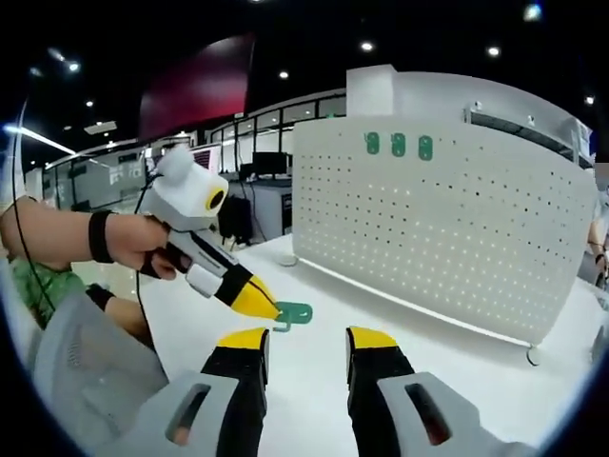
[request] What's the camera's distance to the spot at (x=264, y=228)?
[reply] Approx. 248 centimeters
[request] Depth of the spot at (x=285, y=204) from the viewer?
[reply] Approx. 227 centimeters
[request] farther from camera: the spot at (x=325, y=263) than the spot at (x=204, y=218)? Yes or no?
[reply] Yes
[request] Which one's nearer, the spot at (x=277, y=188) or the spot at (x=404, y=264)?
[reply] The spot at (x=404, y=264)
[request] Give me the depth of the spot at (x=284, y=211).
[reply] Approx. 228 centimeters
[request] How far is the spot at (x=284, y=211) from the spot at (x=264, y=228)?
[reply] Approx. 39 centimeters
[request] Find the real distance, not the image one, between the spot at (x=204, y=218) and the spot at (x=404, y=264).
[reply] Approx. 35 centimeters
